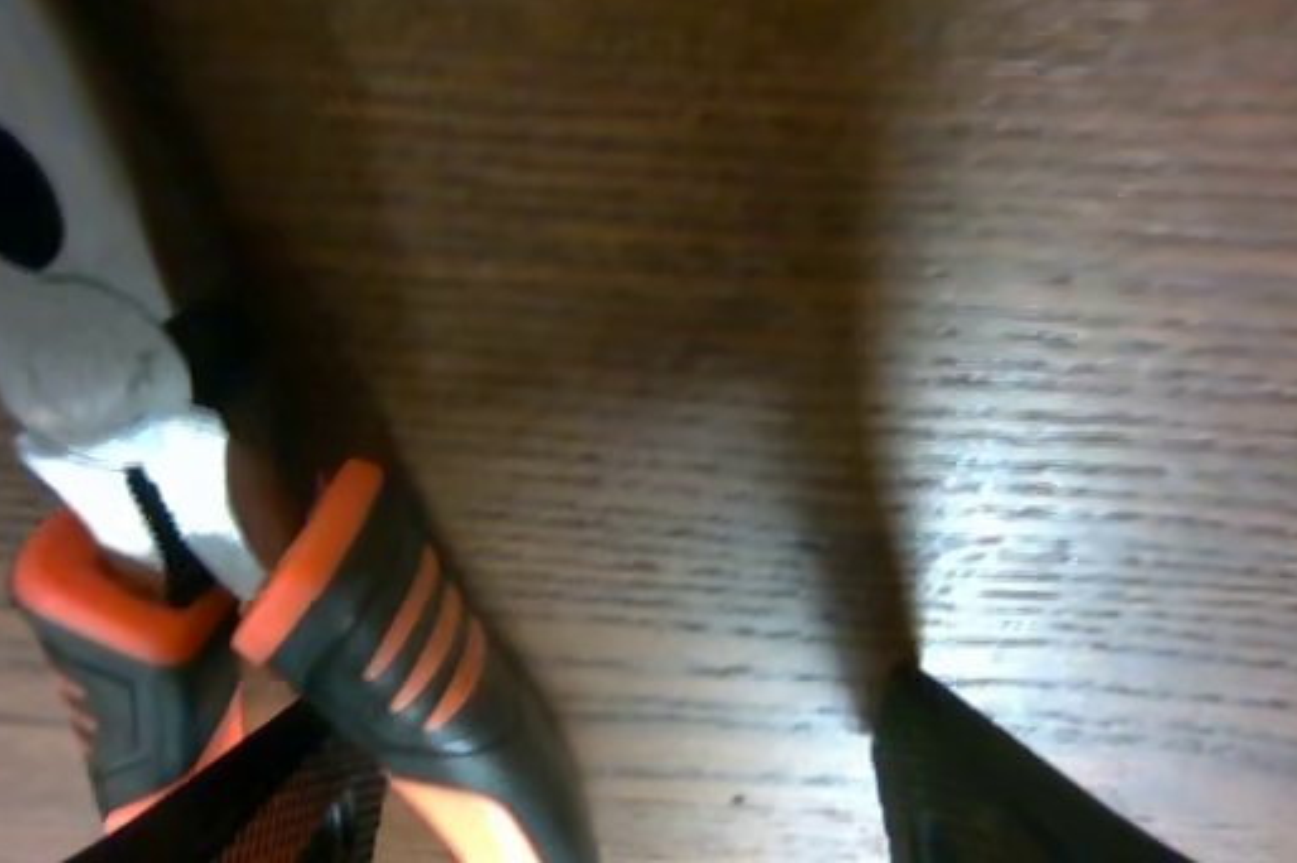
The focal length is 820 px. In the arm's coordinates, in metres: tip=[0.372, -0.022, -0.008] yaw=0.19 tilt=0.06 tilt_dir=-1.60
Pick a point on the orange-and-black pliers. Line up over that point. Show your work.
Orange-and-black pliers: at (344, 624)
Going straight down, the gripper lands at: (624, 684)
Error right in the picture ≈ -0.024 m
Error up in the picture ≈ 0.025 m
Picture right, in the arm's axes = (cos(yaw), sin(yaw)) = (cos(0.19), sin(0.19)) = (0.982, 0.189)
Picture up, in the arm's axes = (-sin(yaw), cos(yaw)) = (-0.189, 0.982)
Move = error right · picture right + error up · picture up = -0.024 · (0.982, 0.189) + 0.025 · (-0.189, 0.982) = (-0.028, 0.020) m
Target = tip + move = (0.372, -0.022) + (-0.028, 0.020) = (0.344, -0.002) m
Length of the move = √((-0.028)² + 0.020²) = 0.034 m
Lined up already (within 0.02 m)? 0.034 ≥ 0.02, so no
